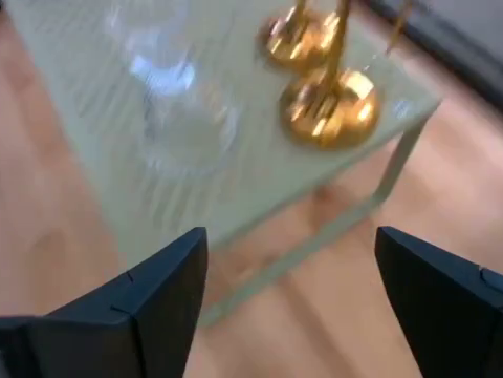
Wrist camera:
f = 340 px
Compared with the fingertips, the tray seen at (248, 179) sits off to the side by 2.3 centimeters left.
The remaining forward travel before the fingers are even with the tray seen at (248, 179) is 10.6 centimeters.
